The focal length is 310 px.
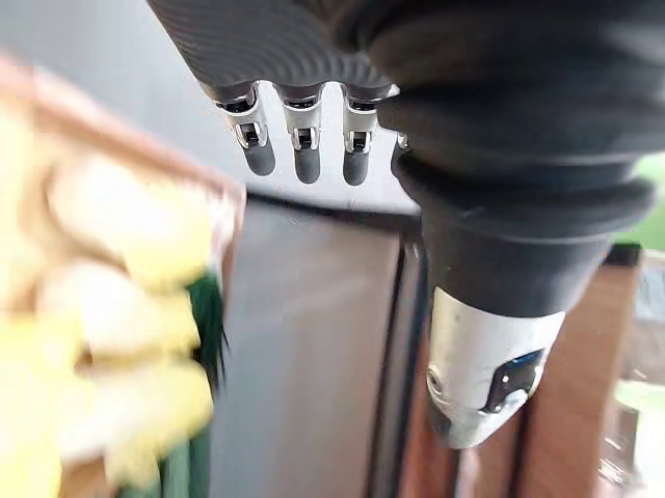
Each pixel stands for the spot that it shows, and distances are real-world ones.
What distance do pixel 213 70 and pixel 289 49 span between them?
0.029m

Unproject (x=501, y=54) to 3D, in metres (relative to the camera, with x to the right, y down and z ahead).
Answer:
(0.024, -0.031, 0.047)

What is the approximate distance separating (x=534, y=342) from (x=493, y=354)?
0.034 ft

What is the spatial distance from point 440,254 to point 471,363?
0.110ft

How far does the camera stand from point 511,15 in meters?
0.044

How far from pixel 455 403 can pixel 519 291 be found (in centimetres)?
4.5

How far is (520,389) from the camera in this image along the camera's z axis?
0.294ft

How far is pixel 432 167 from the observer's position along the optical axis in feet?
0.226

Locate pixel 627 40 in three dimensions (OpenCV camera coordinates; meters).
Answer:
(0.039, -0.029, 0.042)

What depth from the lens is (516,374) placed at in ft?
0.283

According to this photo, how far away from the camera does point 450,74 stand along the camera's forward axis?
0.178 ft

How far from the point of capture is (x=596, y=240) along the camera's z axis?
0.064m

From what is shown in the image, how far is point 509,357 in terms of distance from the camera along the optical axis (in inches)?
3.32

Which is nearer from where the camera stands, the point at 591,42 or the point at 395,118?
the point at 591,42

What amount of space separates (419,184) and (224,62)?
64 mm

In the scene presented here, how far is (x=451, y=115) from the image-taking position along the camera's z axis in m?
0.055

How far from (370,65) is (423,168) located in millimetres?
29

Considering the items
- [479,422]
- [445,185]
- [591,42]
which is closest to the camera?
[591,42]

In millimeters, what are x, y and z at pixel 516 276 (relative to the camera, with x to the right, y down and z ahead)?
(39, 4, 71)

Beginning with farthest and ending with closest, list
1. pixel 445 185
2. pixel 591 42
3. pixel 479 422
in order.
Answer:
pixel 479 422 → pixel 445 185 → pixel 591 42

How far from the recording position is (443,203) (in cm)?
6.7

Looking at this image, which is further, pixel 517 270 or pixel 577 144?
pixel 517 270

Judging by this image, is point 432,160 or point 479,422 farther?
point 479,422
